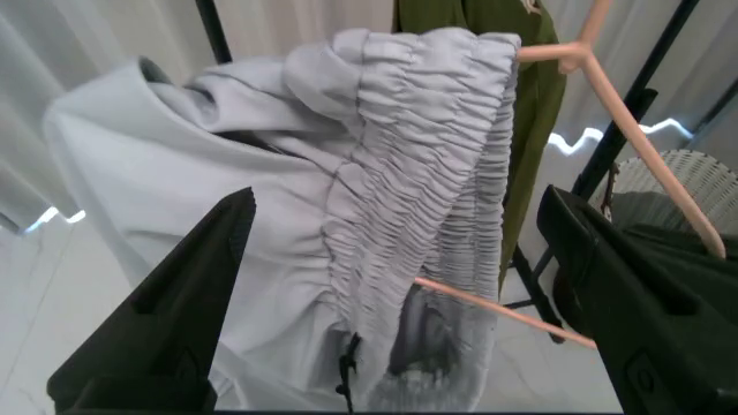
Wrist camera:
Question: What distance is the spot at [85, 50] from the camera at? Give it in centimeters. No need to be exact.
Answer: Roughly 107 centimeters.

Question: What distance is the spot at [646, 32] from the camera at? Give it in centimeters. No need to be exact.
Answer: Roughly 136 centimeters.

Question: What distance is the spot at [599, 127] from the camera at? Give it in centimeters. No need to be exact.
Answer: Roughly 166 centimeters.

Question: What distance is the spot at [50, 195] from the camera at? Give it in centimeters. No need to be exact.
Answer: Roughly 140 centimeters.

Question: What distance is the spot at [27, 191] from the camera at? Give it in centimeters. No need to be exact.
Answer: Roughly 137 centimeters.

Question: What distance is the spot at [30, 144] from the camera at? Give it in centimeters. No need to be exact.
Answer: Roughly 123 centimeters.

